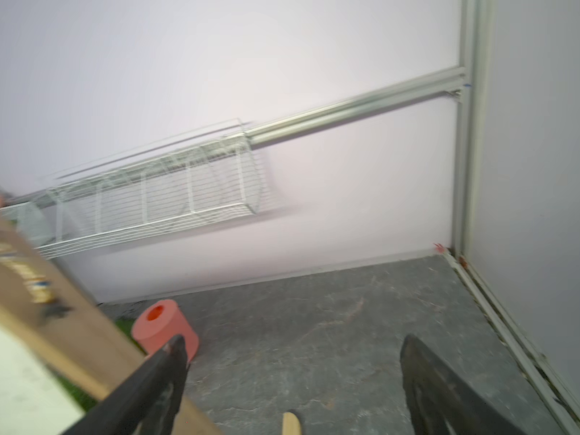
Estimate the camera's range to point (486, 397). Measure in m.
That's 0.373 m.

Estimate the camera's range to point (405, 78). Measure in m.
That's 0.443 m.

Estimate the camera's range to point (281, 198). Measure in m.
That's 0.602 m.

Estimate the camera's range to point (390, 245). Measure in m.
That's 0.634 m.

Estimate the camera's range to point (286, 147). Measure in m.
That's 0.537 m.

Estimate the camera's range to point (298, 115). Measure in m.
That's 0.487 m.

